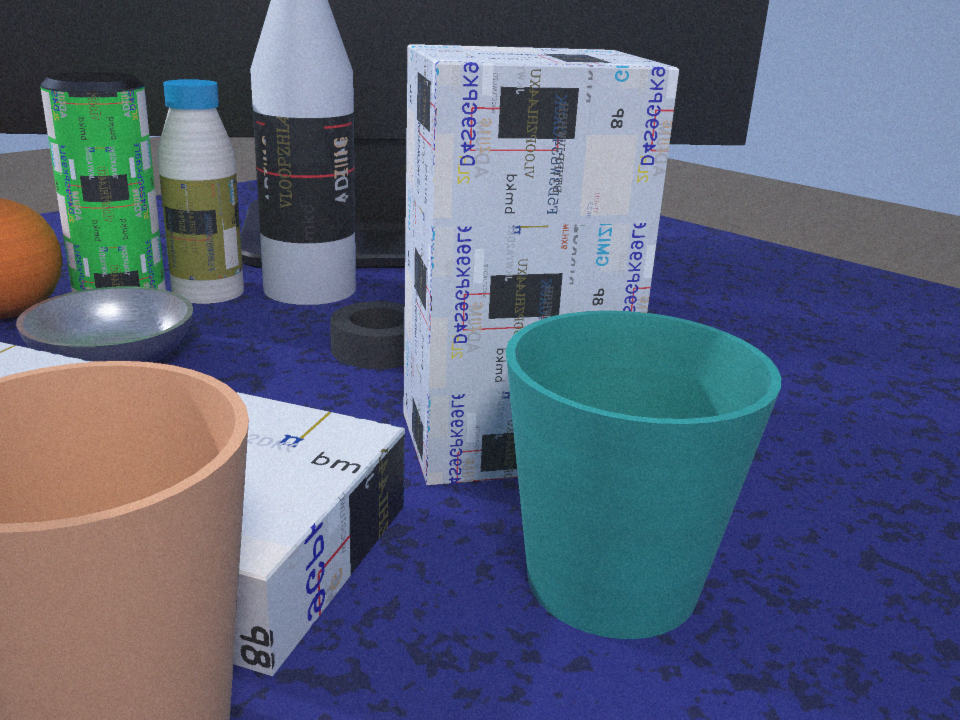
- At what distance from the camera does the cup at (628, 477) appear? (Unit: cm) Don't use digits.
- Twenty-six centimetres
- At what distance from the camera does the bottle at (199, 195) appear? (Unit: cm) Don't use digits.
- Fifty-two centimetres
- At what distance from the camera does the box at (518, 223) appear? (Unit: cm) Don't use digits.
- Thirty-three centimetres
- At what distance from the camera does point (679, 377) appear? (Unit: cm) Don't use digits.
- Thirty-two centimetres
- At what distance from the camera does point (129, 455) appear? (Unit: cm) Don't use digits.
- Twenty-four centimetres
